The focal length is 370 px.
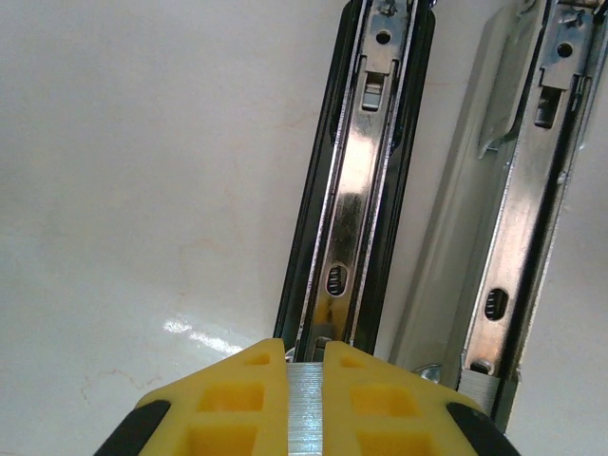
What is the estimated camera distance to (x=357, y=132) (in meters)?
0.116

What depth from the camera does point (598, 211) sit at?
12.3cm

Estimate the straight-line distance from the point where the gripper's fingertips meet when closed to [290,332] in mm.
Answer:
33

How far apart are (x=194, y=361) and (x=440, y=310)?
0.095 m

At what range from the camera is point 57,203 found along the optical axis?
0.154 metres

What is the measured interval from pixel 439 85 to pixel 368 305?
80 millimetres

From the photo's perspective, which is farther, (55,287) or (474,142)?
(55,287)

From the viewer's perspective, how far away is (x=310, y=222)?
124 millimetres

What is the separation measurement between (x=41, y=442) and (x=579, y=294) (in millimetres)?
219

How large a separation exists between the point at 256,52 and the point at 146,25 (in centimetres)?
4.7

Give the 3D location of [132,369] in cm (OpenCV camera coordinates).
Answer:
(-6.9, 5.7, 15.1)

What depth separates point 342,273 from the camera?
0.116m

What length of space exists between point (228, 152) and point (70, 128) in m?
0.069

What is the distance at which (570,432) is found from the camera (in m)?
0.126

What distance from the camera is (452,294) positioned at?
0.122m

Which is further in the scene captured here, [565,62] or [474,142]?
[474,142]

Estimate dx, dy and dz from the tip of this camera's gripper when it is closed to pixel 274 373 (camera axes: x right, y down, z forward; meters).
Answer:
(-0.007, -0.005, -0.020)

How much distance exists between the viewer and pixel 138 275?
0.149 metres

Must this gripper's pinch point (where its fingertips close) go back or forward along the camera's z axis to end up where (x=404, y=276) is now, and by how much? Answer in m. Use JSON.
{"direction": "forward", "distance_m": 0.039}

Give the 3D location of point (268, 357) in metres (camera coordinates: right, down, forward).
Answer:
(-0.007, 0.029, 0.082)

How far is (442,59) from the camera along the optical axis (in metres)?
0.129

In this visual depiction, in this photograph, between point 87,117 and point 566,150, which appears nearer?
point 566,150

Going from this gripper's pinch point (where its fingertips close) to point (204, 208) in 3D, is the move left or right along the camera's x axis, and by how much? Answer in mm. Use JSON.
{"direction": "left", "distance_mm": 39}

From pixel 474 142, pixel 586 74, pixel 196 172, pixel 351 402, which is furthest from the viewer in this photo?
pixel 196 172

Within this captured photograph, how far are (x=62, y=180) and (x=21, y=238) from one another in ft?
0.104

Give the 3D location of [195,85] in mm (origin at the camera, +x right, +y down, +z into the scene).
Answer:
(-41, -55, 144)

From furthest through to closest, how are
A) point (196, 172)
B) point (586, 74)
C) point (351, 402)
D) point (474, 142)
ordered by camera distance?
point (196, 172) → point (474, 142) → point (586, 74) → point (351, 402)
